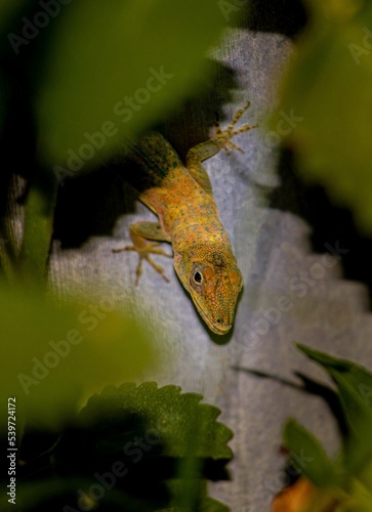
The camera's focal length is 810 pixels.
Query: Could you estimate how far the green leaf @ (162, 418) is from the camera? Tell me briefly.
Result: The green leaf @ (162, 418) sits about 7.8in away.
